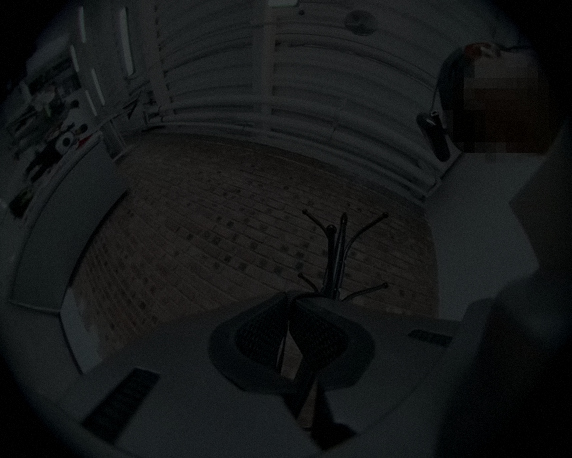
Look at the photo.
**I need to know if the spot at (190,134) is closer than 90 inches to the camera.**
Yep.

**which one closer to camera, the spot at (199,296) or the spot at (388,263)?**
That's the spot at (199,296).

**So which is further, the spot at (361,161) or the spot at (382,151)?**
The spot at (361,161) is further away.

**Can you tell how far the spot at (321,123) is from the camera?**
39.0 inches or so.

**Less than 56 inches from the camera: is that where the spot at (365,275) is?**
Yep.

